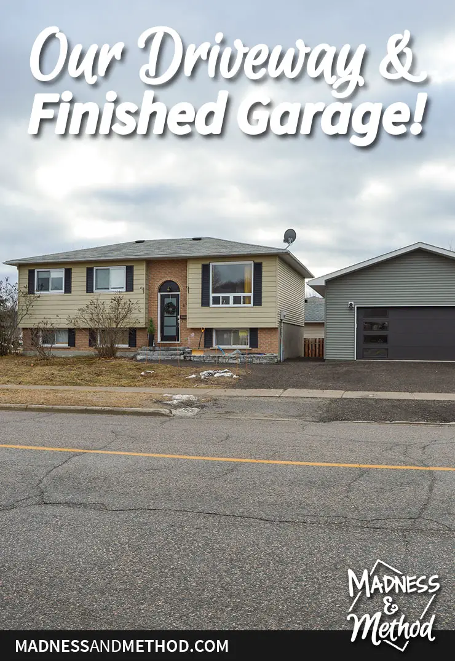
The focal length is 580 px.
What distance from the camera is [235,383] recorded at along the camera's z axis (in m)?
18.2

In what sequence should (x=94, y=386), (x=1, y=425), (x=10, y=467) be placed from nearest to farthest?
(x=10, y=467) < (x=1, y=425) < (x=94, y=386)

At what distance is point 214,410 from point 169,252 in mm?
15385

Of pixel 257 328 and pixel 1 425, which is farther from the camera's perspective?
pixel 257 328

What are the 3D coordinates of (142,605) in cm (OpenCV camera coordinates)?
(-53, 172, 362)

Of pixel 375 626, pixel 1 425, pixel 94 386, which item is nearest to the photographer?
pixel 375 626

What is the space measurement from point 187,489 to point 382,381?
515 inches

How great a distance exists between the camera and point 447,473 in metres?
6.85

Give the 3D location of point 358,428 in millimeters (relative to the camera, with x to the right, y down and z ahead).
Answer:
(2420, 1814, 10664)

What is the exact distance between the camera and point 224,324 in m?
26.2

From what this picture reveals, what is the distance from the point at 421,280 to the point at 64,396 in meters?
16.8

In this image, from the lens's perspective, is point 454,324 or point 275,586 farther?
point 454,324

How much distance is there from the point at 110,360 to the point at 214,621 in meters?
21.1

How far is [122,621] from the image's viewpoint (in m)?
3.43

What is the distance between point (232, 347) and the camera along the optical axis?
2627 centimetres

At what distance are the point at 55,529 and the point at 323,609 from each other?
8.20 feet

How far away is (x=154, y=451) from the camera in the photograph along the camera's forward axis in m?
8.27

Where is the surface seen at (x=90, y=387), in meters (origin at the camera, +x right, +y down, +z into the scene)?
(-4.17, 1.73, 17.64)

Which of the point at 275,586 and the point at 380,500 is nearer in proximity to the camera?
the point at 275,586

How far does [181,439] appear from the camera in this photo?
30.5 ft

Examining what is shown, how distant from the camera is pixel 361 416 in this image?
12.2m

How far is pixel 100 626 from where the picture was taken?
339 cm

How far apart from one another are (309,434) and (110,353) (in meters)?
16.2
